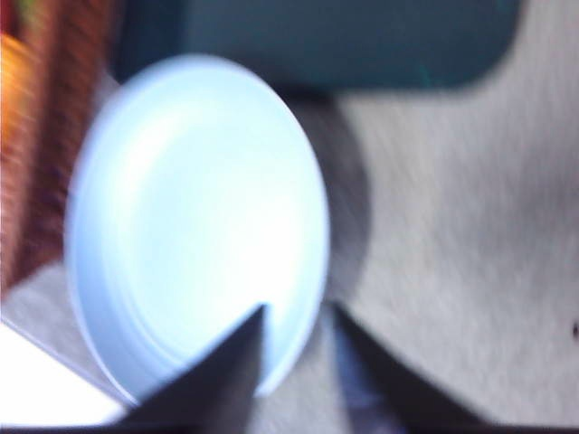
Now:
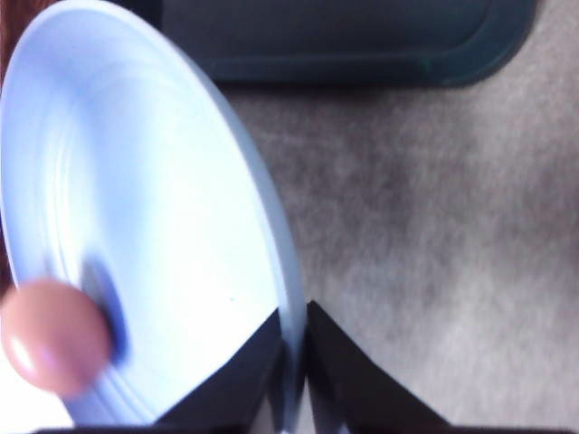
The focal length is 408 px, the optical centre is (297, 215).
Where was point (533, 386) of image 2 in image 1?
[513, 344]
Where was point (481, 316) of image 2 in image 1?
[468, 284]
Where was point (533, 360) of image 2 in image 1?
[513, 321]
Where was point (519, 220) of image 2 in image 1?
[501, 199]
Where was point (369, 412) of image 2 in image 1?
on the gripper
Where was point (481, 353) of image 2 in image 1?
[468, 317]
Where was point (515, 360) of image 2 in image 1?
[497, 322]
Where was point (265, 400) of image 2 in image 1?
on the gripper
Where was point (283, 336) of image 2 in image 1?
on the gripper
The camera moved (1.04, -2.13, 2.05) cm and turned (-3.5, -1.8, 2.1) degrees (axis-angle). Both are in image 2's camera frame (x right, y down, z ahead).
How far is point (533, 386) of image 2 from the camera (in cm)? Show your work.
Match in image 1: (513, 344)
Lens distortion: small
Without the rotation = (513, 344) rotated by (3.5, 1.8, -2.1) degrees = (530, 311)
Shift in y = 311 - 386 = -75 px
Pixels from centre = 311 - 215 = 96 px
Depth = (focal length · move down - pixels from centre · move ahead) / shift = (408 · (-2.13) - 96 · 2.05) / (-75) = (-869.04 - 196.8) / (-75) = -1065.84 / (-75) = 14.2 cm
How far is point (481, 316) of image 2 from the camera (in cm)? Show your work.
Match in image 1: (468, 284)
Lens distortion: small
Without the rotation = (468, 284) rotated by (3.5, 1.8, -2.1) degrees = (484, 253)
Shift in y = 253 - 316 = -63 px
Pixels from centre = 253 - 215 = 38 px
Depth = (focal length · move down - pixels from centre · move ahead) / shift = (408 · (-2.13) - 38 · 2.05) / (-63) = (-869.04 - 77.9) / (-63) = -946.94 / (-63) = 15.0 cm
